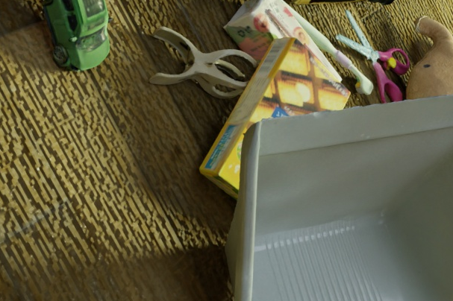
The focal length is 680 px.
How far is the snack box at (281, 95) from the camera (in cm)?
59.4
